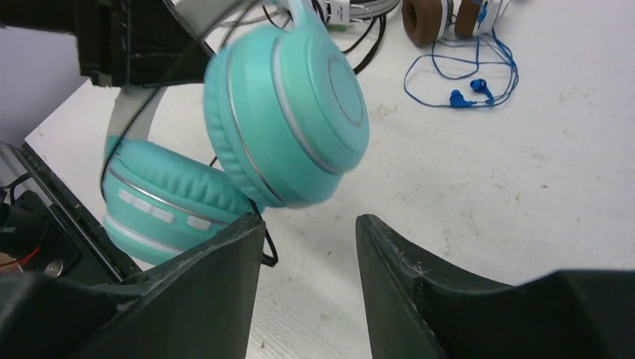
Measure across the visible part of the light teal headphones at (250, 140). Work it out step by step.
Physical size: about 15.5 cm
Opposite edges: (112, 241), (351, 68)
Apparent size = sqrt((351 - 112)^2 + (241 - 68)^2) = 295 px
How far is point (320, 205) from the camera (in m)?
0.393
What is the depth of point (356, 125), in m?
0.153
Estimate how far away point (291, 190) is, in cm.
14.5
